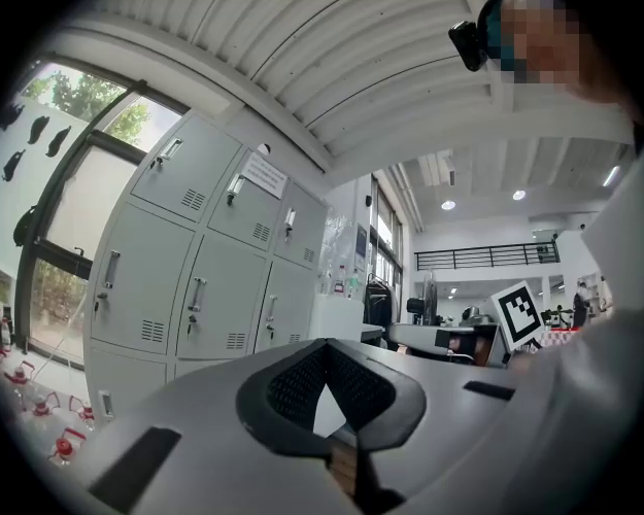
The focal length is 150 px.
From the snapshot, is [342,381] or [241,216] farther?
[241,216]

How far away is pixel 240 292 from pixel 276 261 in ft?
0.684

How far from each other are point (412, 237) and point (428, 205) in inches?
55.55

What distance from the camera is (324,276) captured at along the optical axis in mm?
954

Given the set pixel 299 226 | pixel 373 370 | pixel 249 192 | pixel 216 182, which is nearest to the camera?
pixel 373 370

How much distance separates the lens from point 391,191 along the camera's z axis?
4355mm

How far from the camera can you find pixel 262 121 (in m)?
1.140

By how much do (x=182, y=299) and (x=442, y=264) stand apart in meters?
6.870

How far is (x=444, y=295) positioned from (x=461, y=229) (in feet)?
8.639

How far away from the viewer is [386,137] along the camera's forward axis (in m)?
1.240

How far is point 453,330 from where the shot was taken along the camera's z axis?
0.128 metres

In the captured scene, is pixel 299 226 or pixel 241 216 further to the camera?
pixel 299 226

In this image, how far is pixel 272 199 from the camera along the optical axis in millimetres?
688

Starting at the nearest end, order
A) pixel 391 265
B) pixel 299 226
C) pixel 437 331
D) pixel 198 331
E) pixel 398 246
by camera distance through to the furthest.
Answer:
1. pixel 437 331
2. pixel 198 331
3. pixel 299 226
4. pixel 391 265
5. pixel 398 246

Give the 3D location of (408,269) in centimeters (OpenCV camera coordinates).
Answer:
(308.7, 41.6, 513.9)

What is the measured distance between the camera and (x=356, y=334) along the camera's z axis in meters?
1.038

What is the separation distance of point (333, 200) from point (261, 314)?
159.7 centimetres

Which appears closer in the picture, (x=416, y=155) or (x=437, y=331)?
(x=437, y=331)

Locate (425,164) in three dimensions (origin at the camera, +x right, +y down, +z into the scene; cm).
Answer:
(302.1, -275.9, 371.3)

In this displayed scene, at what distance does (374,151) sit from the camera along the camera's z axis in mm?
1341

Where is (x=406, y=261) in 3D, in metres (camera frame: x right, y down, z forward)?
(3.065, 0.124, 5.257)

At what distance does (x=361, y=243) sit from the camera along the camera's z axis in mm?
2268

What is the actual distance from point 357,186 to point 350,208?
1.717ft
